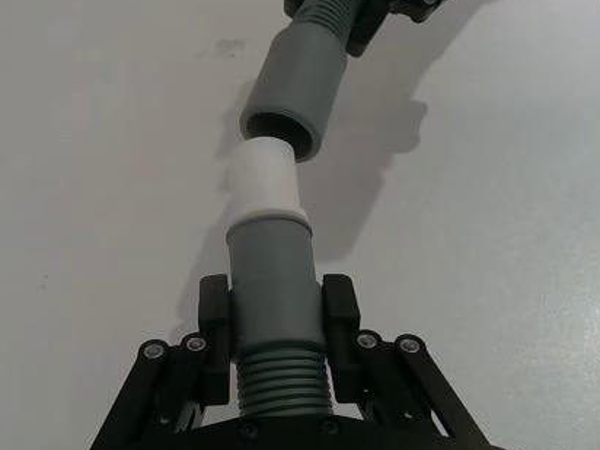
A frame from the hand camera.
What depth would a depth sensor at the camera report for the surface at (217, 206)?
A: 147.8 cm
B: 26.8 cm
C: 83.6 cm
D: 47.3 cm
B: 26.8 cm
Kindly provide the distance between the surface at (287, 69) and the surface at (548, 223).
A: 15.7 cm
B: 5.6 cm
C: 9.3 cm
A: 15.7 cm
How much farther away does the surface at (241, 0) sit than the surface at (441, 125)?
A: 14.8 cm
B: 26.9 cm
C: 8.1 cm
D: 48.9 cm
C: 8.1 cm
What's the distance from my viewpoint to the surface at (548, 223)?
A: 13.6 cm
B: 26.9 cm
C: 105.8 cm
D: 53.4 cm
B: 26.9 cm
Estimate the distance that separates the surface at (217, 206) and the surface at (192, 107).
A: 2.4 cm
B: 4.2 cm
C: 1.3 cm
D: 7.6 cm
D: 7.6 cm
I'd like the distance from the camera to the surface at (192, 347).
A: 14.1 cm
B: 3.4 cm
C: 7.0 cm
A: 14.1 cm
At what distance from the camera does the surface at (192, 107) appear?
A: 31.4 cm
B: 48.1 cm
A: 31.4 cm
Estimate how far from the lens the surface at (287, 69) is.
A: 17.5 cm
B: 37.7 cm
A: 17.5 cm
